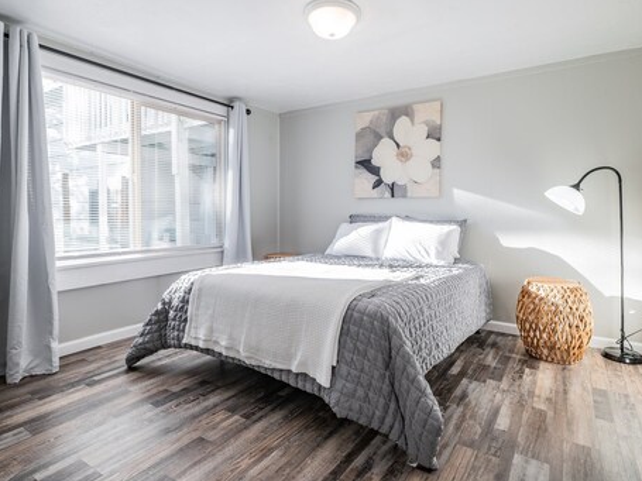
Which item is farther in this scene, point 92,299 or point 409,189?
point 409,189

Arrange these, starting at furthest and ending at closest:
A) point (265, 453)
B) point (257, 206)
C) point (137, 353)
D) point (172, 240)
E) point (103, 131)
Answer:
point (257, 206)
point (172, 240)
point (103, 131)
point (137, 353)
point (265, 453)

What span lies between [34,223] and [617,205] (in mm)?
4112

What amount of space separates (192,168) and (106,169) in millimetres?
824

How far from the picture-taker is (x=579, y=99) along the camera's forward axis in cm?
288

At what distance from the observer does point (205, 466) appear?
5.39ft

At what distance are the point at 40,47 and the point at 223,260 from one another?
2.25m

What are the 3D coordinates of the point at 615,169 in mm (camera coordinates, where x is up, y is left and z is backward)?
(529, -2192, -2745)

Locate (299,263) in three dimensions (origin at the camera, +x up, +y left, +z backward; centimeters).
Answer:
(-17, 16, -303)

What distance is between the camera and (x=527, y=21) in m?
2.30

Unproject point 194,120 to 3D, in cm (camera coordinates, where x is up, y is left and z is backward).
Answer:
(119, 124, -377)

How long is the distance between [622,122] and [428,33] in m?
1.64

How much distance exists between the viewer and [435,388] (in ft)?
7.66

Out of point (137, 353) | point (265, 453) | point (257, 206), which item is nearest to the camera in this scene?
point (265, 453)

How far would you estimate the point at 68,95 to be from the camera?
2.86m

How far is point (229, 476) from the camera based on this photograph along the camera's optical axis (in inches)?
62.4

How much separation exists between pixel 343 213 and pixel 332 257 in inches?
33.1

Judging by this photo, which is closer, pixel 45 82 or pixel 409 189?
pixel 45 82

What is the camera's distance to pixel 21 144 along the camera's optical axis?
2435 millimetres

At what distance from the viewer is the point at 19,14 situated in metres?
2.36

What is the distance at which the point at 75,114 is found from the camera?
114 inches

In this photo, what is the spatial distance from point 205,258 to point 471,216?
257 cm

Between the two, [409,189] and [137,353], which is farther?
[409,189]
